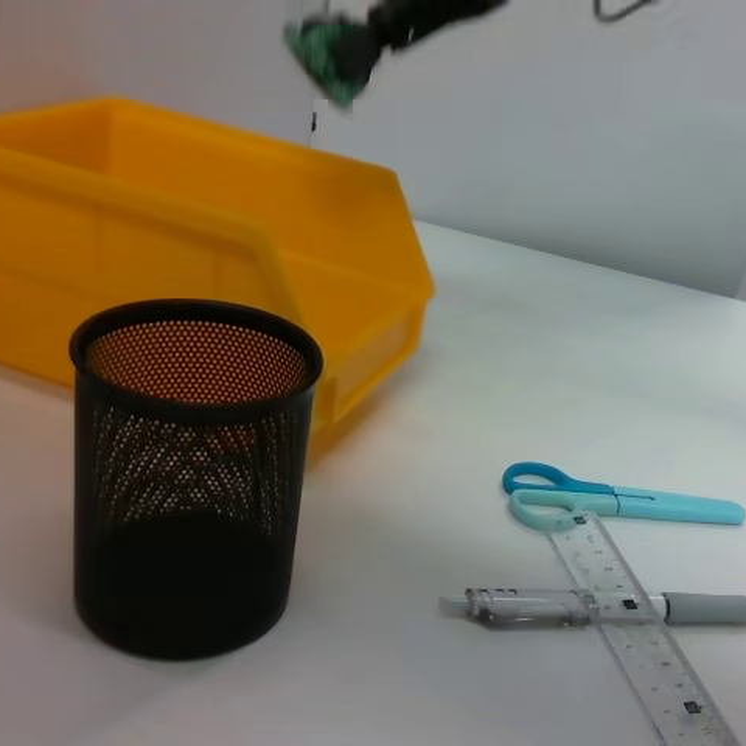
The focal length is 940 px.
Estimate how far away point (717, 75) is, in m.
0.767
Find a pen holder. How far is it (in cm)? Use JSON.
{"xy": [195, 389], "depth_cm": 36.7}
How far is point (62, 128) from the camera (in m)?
0.519
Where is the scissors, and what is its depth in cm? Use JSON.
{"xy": [557, 490], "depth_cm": 46.4}
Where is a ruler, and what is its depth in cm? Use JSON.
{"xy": [675, 700], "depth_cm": 35.5}
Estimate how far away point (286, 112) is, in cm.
80.9
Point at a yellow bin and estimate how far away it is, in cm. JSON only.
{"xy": [95, 205], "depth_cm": 42.5}
